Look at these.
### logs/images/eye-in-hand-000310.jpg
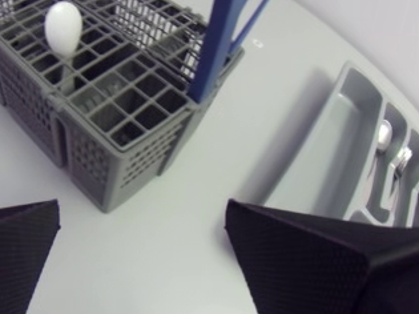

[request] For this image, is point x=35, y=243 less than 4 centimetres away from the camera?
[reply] No
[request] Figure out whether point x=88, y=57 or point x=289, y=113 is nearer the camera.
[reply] Point x=88, y=57
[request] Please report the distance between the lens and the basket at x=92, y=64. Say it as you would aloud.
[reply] Eighteen centimetres
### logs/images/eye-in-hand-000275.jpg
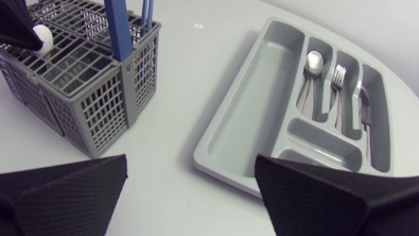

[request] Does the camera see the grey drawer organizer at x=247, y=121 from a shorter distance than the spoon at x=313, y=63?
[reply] Yes
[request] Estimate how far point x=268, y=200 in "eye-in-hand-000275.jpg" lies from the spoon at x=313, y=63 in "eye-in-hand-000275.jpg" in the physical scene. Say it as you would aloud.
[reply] Forty-one centimetres
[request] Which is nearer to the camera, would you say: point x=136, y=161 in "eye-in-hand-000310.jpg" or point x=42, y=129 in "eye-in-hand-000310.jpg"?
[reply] Point x=136, y=161 in "eye-in-hand-000310.jpg"
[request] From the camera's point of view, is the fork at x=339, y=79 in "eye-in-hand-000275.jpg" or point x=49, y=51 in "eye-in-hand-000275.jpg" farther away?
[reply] The fork at x=339, y=79 in "eye-in-hand-000275.jpg"
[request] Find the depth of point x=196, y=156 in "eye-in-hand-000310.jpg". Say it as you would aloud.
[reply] Thirty-two centimetres
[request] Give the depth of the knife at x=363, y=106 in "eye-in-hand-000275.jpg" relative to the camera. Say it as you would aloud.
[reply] Forty-two centimetres
